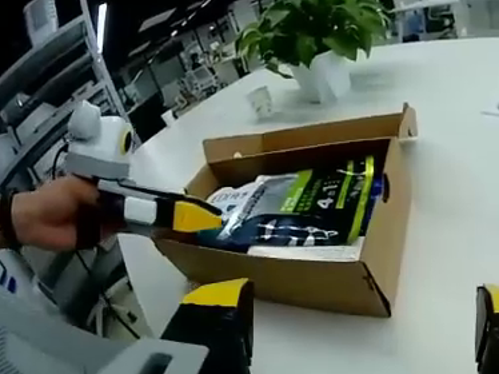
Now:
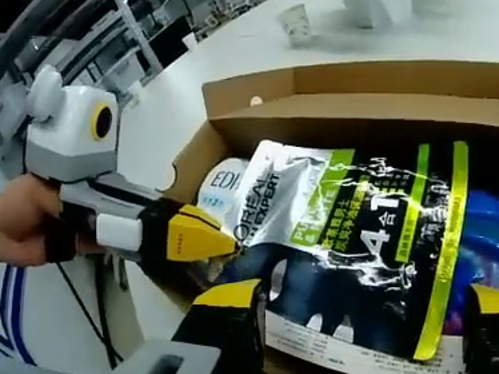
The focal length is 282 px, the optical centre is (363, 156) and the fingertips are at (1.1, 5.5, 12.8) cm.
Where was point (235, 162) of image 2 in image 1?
[228, 189]
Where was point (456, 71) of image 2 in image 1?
[365, 123]
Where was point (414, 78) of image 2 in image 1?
[342, 130]
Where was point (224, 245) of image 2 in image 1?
[214, 221]
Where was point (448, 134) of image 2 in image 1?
[355, 150]
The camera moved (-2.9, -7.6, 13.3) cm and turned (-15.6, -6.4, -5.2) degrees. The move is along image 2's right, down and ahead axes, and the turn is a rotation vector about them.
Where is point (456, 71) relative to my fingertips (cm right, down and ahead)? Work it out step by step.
Match in image 1: (365, 123)
Lens distortion: too large to triangulate
Depth: about 28.1 cm
Right of the camera: about 10.0 cm
Down from the camera: about -9.1 cm
Offset = (right, down, depth) - fingertips = (10.0, -9.1, 28.1) - (1.1, 5.5, 12.8) = (8.9, -14.6, 15.3) cm
Between the fingers? no
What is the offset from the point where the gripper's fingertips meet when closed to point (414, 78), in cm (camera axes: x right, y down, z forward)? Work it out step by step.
Match in image 1: (342, 130)
Lens distortion: too large to triangulate
Depth: about 30.5 cm
Right of the camera: about 5.7 cm
Down from the camera: about -8.8 cm
Offset = (right, down, depth) - fingertips = (5.7, -8.8, 30.5) - (1.1, 5.5, 12.8) = (4.6, -14.3, 17.7) cm
Between the fingers? no
